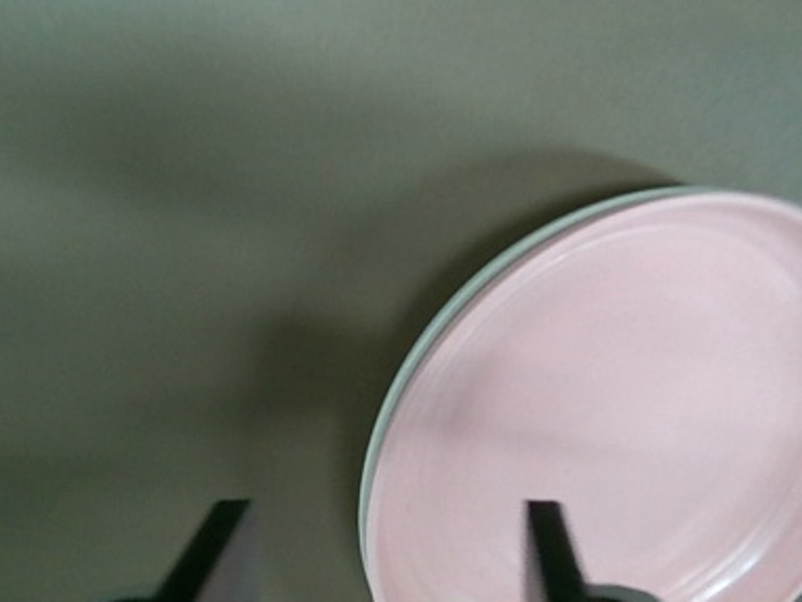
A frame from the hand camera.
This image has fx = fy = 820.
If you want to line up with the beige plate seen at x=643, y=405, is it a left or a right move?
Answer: right
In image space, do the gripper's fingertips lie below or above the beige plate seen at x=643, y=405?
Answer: below
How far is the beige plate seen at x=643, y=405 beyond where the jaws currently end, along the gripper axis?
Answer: approx. 0.120 m
